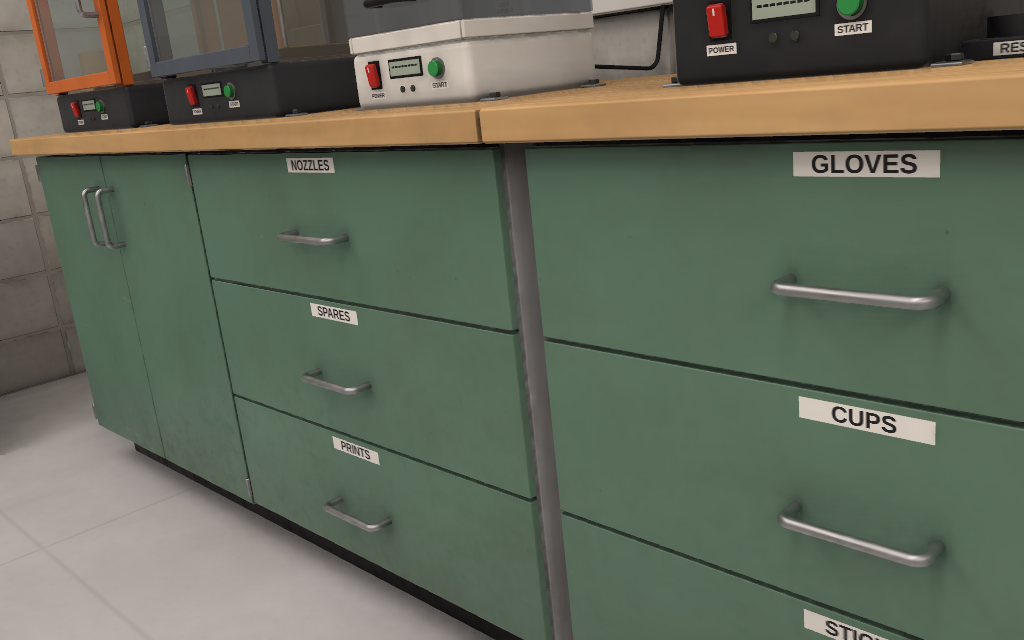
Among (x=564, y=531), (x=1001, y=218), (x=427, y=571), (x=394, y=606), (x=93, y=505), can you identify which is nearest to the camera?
(x=1001, y=218)

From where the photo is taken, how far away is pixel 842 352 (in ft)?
2.80

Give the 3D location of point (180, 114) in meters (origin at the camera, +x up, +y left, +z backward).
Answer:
(0.403, 0.650, -1.813)

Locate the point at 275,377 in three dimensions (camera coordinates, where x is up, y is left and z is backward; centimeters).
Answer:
(-10.4, 42.7, -166.9)

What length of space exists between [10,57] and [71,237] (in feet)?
4.01

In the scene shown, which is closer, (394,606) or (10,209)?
(394,606)

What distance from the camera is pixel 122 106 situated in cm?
199.5

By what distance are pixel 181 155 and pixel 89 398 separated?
5.403 feet

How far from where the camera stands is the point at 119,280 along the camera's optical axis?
6.855 ft

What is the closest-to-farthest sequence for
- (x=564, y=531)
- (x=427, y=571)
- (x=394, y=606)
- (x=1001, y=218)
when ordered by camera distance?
1. (x=1001, y=218)
2. (x=564, y=531)
3. (x=427, y=571)
4. (x=394, y=606)

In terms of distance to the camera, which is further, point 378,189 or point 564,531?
point 378,189

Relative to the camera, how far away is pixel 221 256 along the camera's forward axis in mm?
1698

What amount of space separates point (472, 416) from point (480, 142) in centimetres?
39.9

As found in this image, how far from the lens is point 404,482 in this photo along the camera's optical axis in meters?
1.45

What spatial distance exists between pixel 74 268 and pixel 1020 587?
215.7cm

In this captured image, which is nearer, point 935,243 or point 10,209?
point 935,243

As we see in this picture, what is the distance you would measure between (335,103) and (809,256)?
3.398ft

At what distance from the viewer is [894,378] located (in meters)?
0.82

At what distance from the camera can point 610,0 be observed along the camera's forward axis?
1698 millimetres

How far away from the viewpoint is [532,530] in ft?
4.10

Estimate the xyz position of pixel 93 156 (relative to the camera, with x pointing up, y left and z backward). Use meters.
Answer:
(0.356, 0.912, -2.013)

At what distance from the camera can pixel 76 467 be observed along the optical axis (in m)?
2.46

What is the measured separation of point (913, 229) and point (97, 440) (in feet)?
8.03
